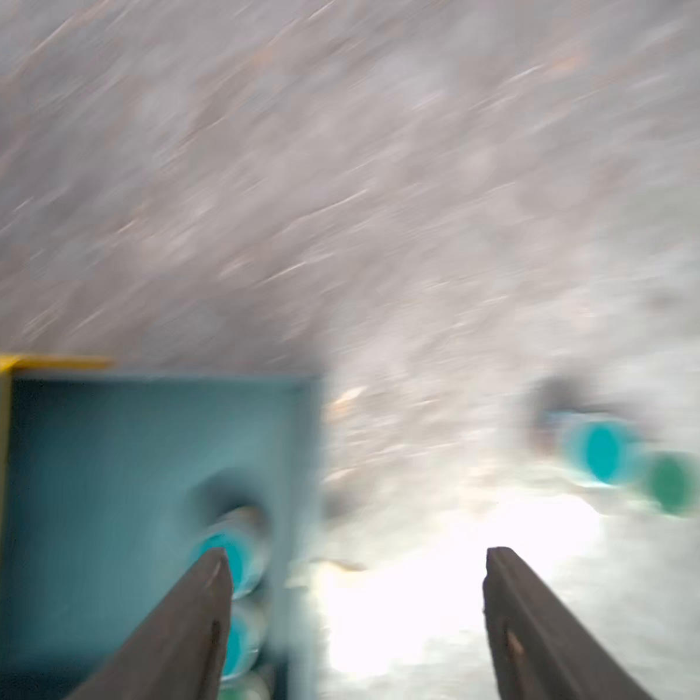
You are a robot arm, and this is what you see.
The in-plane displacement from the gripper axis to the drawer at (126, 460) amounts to 13.5 centimeters left and 7.7 centimeters down.
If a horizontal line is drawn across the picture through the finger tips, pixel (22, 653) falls below it.
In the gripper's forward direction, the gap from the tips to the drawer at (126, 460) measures 11.9 centimeters.
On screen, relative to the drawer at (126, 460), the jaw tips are lower.
